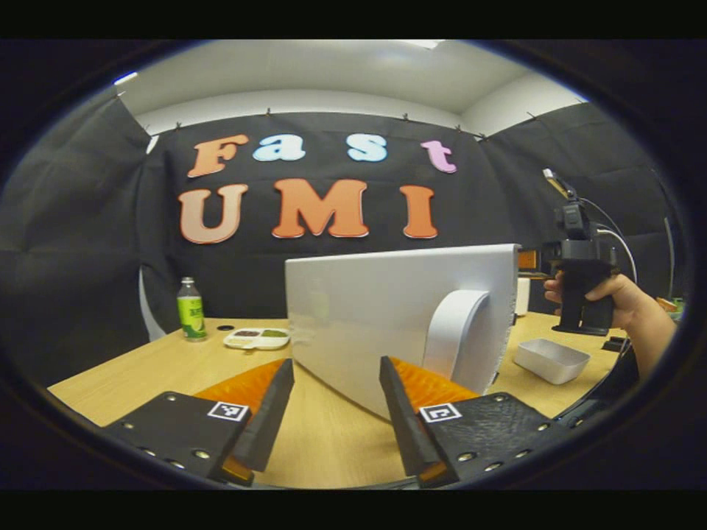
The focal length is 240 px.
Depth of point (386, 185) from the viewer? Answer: approximately 1.046 metres
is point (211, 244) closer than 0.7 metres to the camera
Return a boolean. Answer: false
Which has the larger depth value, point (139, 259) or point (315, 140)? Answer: point (315, 140)
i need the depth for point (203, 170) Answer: approximately 0.871 metres
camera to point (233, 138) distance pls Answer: approximately 0.922 metres
